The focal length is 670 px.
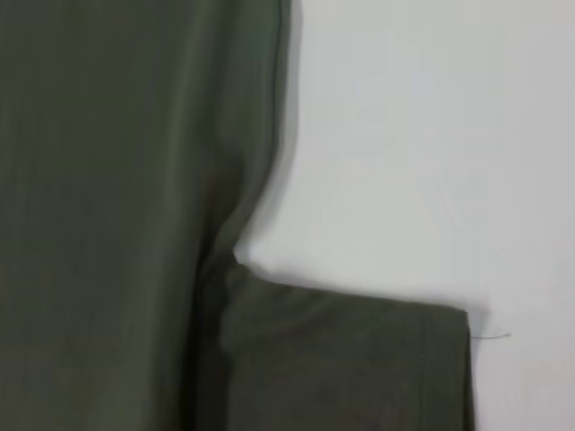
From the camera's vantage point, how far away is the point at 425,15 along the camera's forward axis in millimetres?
271

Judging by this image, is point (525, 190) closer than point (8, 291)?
Yes

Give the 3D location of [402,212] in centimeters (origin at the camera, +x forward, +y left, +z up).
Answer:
(24.5, -4.2, 0.1)

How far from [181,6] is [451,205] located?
15.1 centimetres

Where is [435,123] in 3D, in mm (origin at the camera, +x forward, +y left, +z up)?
(254, -55, 34)

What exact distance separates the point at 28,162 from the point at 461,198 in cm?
18.3

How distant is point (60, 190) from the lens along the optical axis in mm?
285

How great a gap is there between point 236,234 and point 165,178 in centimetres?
4.0

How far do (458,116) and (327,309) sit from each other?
8.7 centimetres

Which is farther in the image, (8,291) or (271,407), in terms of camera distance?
(8,291)

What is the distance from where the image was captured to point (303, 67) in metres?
0.28

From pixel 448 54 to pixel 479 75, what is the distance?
1.5 cm

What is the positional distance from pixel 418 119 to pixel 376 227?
0.04 meters

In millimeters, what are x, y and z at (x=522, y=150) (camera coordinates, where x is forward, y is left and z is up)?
(243, -83, 23)

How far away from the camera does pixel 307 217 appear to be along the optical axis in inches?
10.00

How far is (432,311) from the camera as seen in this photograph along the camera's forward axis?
0.23 meters

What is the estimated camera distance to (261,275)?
251 millimetres

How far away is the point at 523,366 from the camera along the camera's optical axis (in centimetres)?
21.9

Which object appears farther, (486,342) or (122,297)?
(122,297)

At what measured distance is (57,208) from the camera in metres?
0.28

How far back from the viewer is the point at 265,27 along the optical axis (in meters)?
0.29
